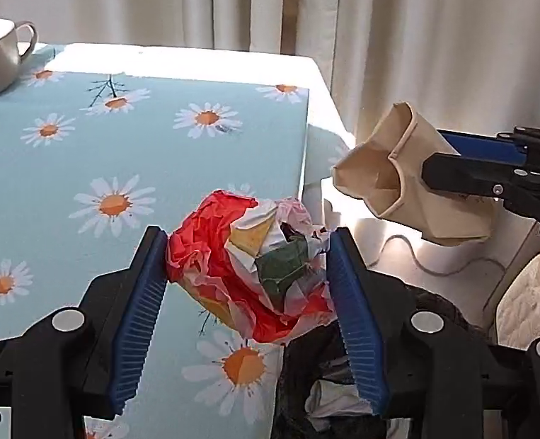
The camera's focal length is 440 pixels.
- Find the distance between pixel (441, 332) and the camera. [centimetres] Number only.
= 7.9
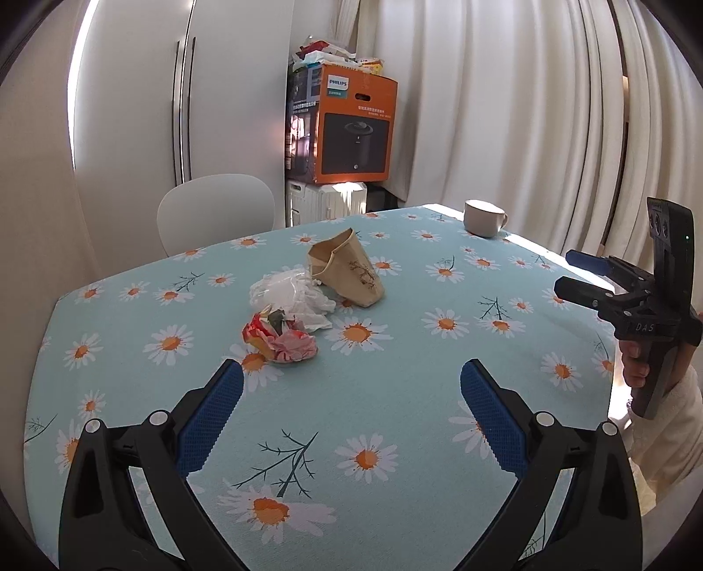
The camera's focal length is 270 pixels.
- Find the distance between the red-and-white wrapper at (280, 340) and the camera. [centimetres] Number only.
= 20.9
